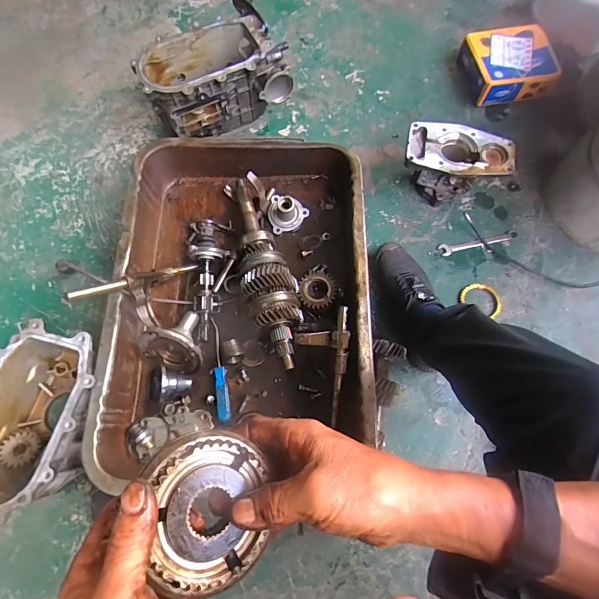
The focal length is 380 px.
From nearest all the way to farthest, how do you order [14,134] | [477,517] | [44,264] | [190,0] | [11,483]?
[477,517]
[11,483]
[44,264]
[14,134]
[190,0]

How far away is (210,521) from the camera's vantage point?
0.250m

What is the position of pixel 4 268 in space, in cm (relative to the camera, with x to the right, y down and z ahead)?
(-58.8, -6.2, 75.7)

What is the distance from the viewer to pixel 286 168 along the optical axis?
2.549 ft

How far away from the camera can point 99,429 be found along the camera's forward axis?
574 millimetres

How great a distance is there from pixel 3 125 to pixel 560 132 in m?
1.219

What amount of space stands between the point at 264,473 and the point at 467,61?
0.992m

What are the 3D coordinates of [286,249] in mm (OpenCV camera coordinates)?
(-27, -106, 803)

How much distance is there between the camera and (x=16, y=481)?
0.604 meters

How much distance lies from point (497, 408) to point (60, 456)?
60.6cm

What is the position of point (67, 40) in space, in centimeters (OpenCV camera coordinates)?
(-58.3, -65.1, 95.5)

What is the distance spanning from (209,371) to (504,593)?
533mm

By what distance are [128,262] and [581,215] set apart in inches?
33.22

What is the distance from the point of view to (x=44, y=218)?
801mm

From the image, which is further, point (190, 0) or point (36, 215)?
point (190, 0)

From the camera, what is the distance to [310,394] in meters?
0.675

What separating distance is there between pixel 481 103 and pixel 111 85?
2.848 ft

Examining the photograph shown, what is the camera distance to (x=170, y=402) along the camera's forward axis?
2.157 feet

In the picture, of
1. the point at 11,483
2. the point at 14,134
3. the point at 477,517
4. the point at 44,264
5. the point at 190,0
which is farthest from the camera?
the point at 190,0

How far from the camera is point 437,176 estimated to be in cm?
74.4

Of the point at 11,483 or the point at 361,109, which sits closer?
the point at 11,483

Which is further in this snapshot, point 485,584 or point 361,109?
point 361,109

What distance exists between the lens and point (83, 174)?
83.0 centimetres
